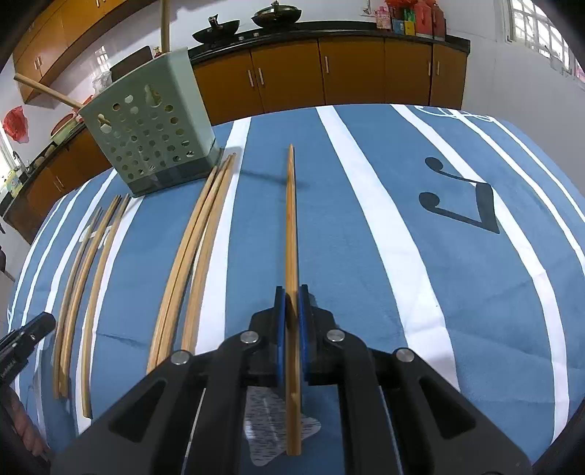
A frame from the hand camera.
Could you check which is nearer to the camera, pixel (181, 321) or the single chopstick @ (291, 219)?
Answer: Pixel (181, 321).
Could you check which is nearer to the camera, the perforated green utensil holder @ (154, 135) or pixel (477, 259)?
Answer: Pixel (477, 259).
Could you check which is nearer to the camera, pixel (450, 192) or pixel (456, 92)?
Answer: Pixel (450, 192).
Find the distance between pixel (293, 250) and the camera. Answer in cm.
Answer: 14.8 cm.
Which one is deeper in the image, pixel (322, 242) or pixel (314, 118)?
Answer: Pixel (314, 118).
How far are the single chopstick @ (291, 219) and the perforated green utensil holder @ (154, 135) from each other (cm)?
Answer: 16.8 cm.
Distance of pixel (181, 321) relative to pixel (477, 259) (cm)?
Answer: 21.4 cm.
